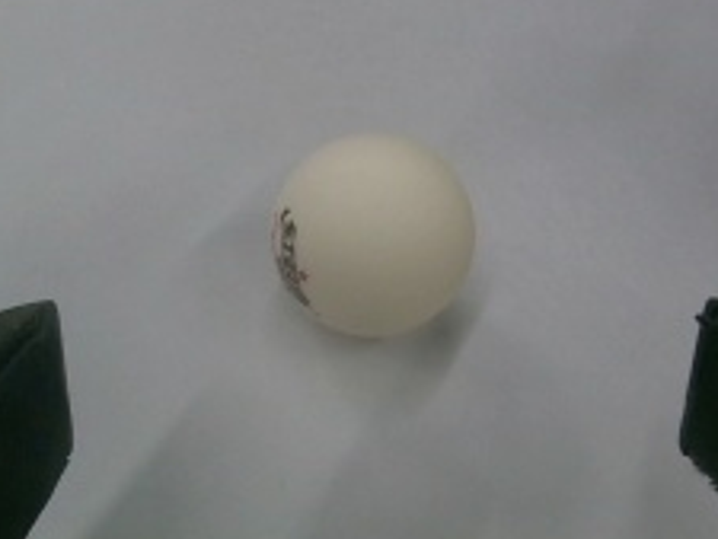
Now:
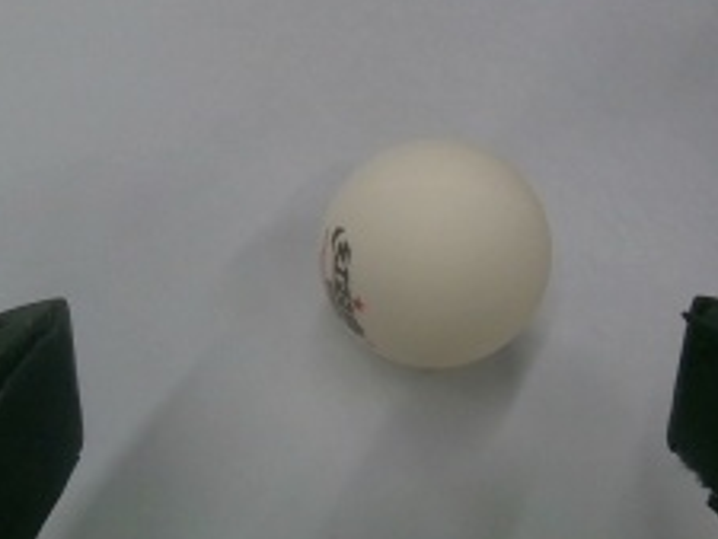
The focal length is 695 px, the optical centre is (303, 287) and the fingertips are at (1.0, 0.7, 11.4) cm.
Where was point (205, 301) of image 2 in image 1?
[171, 287]
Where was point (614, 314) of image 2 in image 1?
[542, 296]
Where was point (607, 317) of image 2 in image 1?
[536, 299]
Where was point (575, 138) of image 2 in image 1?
[510, 144]
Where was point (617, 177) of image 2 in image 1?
[547, 178]
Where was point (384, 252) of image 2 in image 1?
[328, 233]
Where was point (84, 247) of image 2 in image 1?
[62, 248]
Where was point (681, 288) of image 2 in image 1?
[603, 274]
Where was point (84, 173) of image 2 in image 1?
[62, 182]
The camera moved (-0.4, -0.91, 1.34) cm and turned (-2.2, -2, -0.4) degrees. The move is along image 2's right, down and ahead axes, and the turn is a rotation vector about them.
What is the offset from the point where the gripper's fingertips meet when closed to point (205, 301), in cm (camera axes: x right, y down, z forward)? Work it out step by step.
In image 1: (171, 287)
Lens distortion: small
Corrected for the turn = (171, 287) rotated by (2.2, 2, 0.4) degrees = (196, 260)
Shift in y = 260 - 301 = -41 px
Pixels from centre = 260 - 287 = -27 px
Depth = (focal length * move down - pixels from centre * move ahead) / shift = (695 * (-0.91) - (-27) * 1.34) / (-41) = (-632.45 - (-36.18)) / (-41) = -596.27 / (-41) = 14.5 cm
Right of the camera = (x - centre x) * depth / focal length = (205 - 303) * 14.5 / 695 = -2.0 cm
Down from the camera = (y - centre y) * depth / focal length = (301 - 287) * 14.5 / 695 = 0.3 cm
From the fingertips = (right, down, depth) - fingertips = (-2.0, 0.3, 14.5) - (1.0, 0.7, 11.4) = (-3.0, -0.4, 3.1) cm
Between the fingers? no
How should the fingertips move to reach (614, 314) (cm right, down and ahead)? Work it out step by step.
In image 1: (542, 296)
Lens distortion: small
Corrected for the turn = (542, 296) rotated by (2.2, 2, 0.4) degrees = (570, 271)
Shift in x = 570 - 614 = -44 px
Pixels from centre = 570 - 303 = 267 px
Depth = (focal length * move right - pixels from centre * move ahead) / shift = (695 * (-0.4) - 267 * 1.34) / (-44) = (-278 - 357.78) / (-44) = -635.78 / (-44) = 14.4 cm
Right of the camera = (x - centre x) * depth / focal length = (614 - 303) * 14.4 / 695 = 6.4 cm
Down from the camera = (y - centre y) * depth / focal length = (314 - 287) * 14.4 / 695 = 0.6 cm
From the fingertips = (right, down, depth) - fingertips = (6.4, 0.6, 14.4) - (1.0, 0.7, 11.4) = (5.4, -0.1, 3.0) cm
Between the fingers? no
